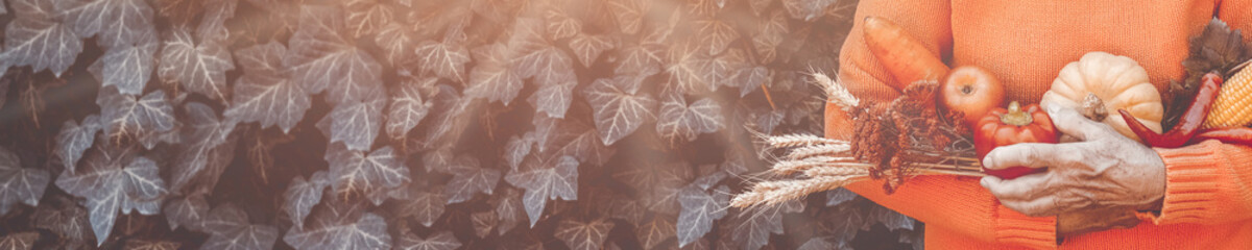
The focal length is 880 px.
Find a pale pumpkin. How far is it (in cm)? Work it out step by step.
Location: (1108, 90)
Opposite edges: (1057, 75), (1163, 106)
Apparent size = √((1163 − 1057)² + (106 − 75)²) = 110 px
Real size ≈ 11.7 cm
Distance from the camera = focal length × real size ÷ apparent size = 880 × 11.7 ÷ 110 = 93.6 cm
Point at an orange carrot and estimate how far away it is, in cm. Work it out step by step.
Location: (901, 52)
Opposite edges: (864, 23), (938, 80)
Apparent size = √((938 − 864)² + (80 − 23)²) = 93 px
Real size ≈ 10.8 cm
Distance from the camera = focal length × real size ÷ apparent size = 880 × 10.8 ÷ 93 = 102.2 cm
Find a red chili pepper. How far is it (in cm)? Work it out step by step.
Location: (1185, 119)
Opposite edges: (1144, 142), (1221, 88)
Apparent size = √((1221 − 1144)² + (142 − 88)²) = 94 px
Real size ≈ 9.6 cm
Distance from the camera = focal length × real size ÷ apparent size = 880 × 9.6 ÷ 94 = 89.9 cm
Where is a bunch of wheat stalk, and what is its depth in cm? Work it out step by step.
Location: (869, 149)
Opposite edges: (731, 201), (964, 126)
Apparent size = √((964 − 731)² + (201 − 126)²) = 245 px
Real size ≈ 27.5 cm
Distance from the camera = focal length × real size ÷ apparent size = 880 × 27.5 ÷ 245 = 98.8 cm
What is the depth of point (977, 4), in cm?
102.7
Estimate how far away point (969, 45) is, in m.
1.037
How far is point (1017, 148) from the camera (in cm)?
86.3
